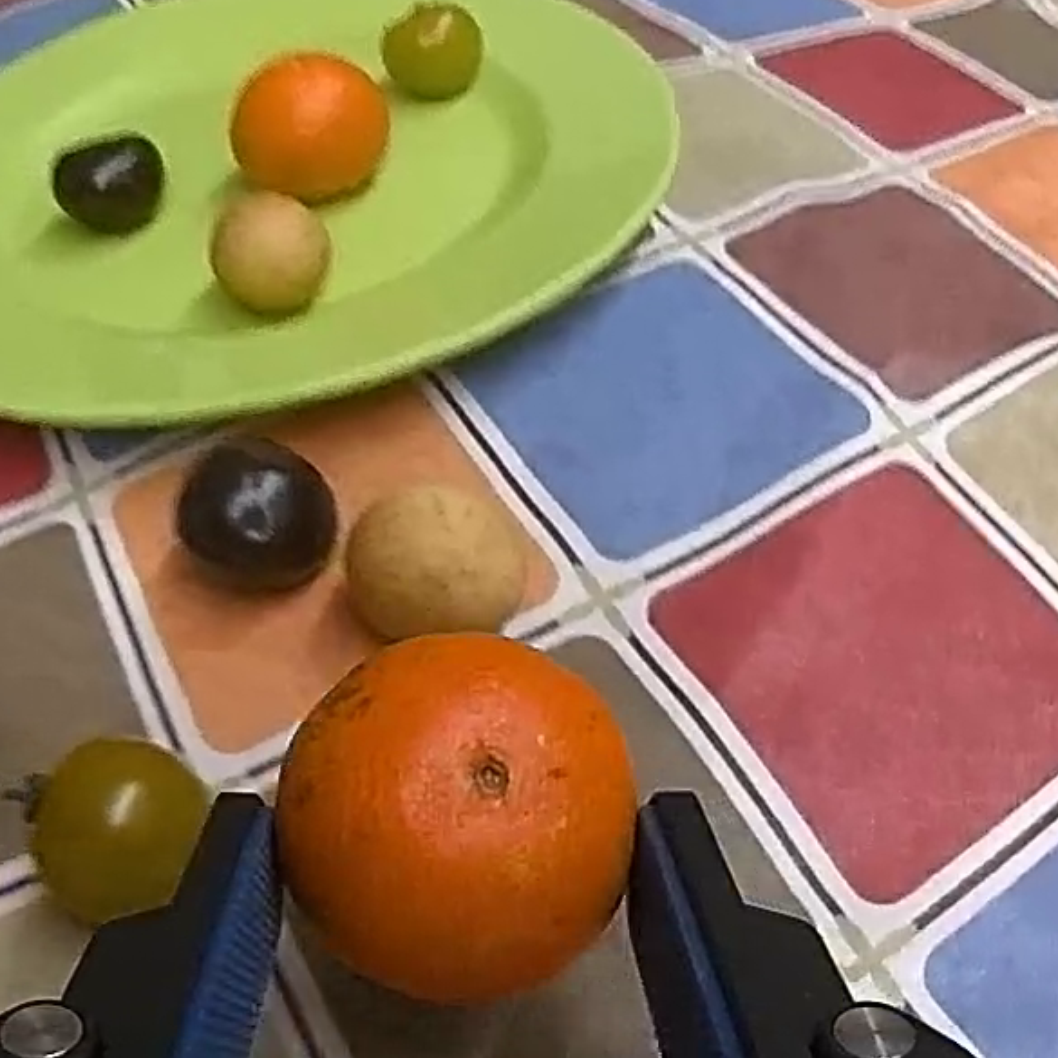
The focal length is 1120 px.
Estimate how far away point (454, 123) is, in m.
0.294
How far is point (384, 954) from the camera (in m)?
0.108
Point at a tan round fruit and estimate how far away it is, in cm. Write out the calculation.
Position in the image: (433, 561)
Opposite edges: (346, 569), (525, 550)
Size in pixels = sqrt((525 - 346)^2 + (569 - 550)^2) = 180 px
Real size ≈ 2.9 cm
Distance = focal length * real size / size in pixels = 1120 * 2.9 / 180 = 18.0 cm
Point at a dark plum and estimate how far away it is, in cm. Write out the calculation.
Position in the image: (257, 510)
Opposite edges: (257, 440), (257, 599)
Size in pixels = 599 - 440 = 159 px
Real size ≈ 2.8 cm
Distance = focal length * real size / size in pixels = 1120 * 2.8 / 159 = 19.7 cm
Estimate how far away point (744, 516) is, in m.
0.203
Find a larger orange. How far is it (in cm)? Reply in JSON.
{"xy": [456, 818], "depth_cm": 10.7}
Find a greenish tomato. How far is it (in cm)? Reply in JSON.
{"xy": [122, 827], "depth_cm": 14.4}
